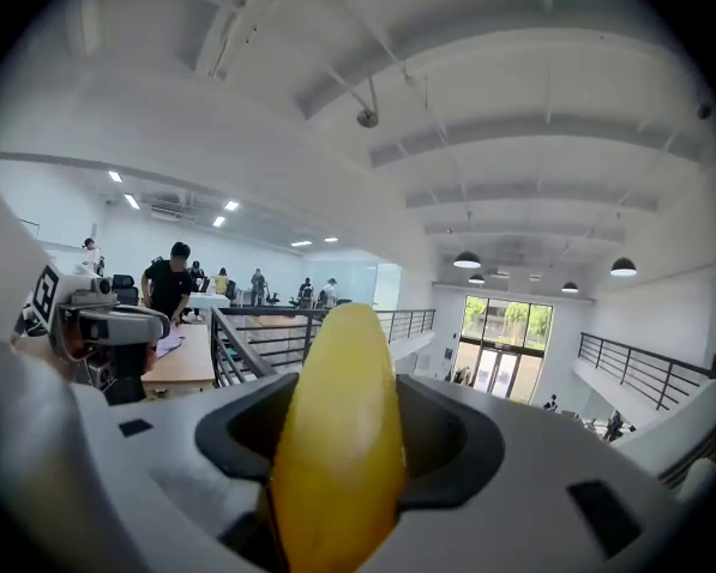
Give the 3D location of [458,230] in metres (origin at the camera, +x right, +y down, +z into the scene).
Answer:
(2.781, -1.526, 4.535)

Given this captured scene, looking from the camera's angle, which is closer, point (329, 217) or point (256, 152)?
point (256, 152)

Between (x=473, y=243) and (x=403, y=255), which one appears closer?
(x=403, y=255)

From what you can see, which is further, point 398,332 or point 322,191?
point 398,332

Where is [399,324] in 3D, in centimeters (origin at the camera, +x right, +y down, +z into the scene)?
(121.7, 109.4, 512.9)

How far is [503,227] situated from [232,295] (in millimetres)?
8589

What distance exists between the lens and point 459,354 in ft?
21.805

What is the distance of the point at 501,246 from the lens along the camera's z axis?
15.679ft

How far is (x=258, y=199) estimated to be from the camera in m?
1.722

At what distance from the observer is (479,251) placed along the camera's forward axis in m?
5.400

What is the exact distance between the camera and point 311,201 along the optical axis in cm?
227.2

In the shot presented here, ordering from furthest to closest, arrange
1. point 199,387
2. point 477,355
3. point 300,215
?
point 477,355 > point 300,215 > point 199,387

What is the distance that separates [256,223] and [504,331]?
9.521 meters

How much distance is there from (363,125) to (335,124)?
1.202m

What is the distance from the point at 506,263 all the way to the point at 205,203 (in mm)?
9546

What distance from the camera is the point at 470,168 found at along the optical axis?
261.9 centimetres

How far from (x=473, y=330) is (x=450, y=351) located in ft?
4.274

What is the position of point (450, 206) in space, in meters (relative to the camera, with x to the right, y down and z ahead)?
(2.171, -1.856, 3.797)

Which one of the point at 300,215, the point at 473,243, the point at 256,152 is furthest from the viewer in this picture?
the point at 473,243

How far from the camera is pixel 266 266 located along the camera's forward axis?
6006mm

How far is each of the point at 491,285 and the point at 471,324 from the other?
172.6 cm

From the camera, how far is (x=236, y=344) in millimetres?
885

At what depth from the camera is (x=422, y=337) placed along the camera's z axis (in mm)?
6124
